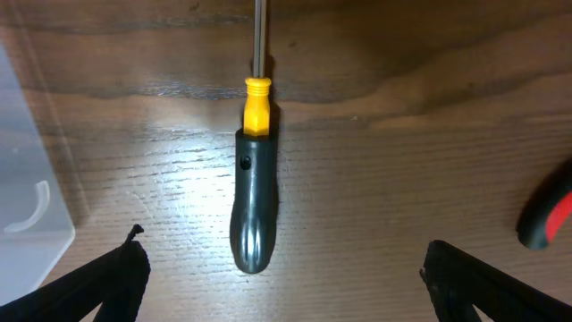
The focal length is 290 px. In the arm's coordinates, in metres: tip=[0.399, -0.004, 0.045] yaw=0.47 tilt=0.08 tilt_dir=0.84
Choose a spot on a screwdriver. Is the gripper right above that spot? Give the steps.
Screwdriver: at (255, 209)
Going straight down, the gripper lands at: (276, 197)
Offset right in the picture ≈ -0.011 m
Offset up in the picture ≈ -0.004 m
Picture right, in the arm's axes = (cos(yaw), sin(yaw)) = (cos(0.47), sin(0.47)) = (0.892, 0.453)
Picture up, in the arm's axes = (-sin(yaw), cos(yaw)) = (-0.453, 0.892)
Move = offset right * picture right + offset up * picture up = -0.011 * (0.892, 0.453) + (-0.004) * (-0.453, 0.892) = (-0.008, -0.009) m
Target = tip + move = (0.399, -0.004) + (-0.008, -0.009) = (0.391, -0.013) m
Length of the move = sqrt((-0.008)^2 + (-0.009)^2) = 0.012 m
Lined up (within 0.02 m)? 0.012 < 0.02, so yes
